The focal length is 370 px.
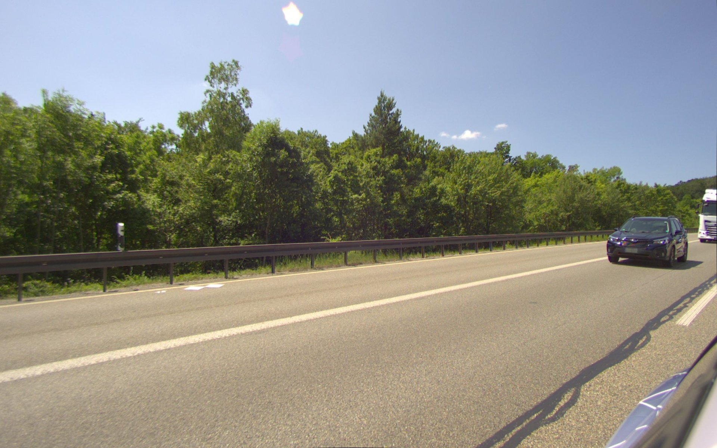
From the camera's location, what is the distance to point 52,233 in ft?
49.3

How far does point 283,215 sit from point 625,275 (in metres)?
14.6

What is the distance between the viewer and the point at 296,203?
20779 millimetres

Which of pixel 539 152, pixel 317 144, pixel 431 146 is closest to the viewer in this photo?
pixel 317 144

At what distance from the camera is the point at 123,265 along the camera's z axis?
777 cm

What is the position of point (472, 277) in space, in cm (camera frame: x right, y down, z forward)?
(304, 142, 946)

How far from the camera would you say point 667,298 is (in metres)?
7.14

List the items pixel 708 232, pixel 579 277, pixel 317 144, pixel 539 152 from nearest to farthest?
pixel 579 277, pixel 708 232, pixel 317 144, pixel 539 152

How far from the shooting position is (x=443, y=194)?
27292 mm

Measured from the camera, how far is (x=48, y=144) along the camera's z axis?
1168cm

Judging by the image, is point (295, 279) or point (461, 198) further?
point (461, 198)

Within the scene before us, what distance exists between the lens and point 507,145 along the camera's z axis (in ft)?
219

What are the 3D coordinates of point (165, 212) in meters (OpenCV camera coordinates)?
(-8.85, -0.34, 17.48)

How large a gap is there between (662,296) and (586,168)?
5824cm

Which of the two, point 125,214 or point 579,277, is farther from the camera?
point 125,214

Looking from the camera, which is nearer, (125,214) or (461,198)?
(125,214)

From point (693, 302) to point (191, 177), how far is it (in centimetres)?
2015

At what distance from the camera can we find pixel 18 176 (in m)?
12.7

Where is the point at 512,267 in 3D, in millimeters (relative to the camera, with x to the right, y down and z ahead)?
(4931, 1434, 11476)

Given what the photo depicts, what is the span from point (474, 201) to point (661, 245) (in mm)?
15221

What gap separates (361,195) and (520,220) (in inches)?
839

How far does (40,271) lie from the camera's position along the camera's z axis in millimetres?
6893

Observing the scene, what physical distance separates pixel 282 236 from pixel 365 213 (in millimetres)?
6004
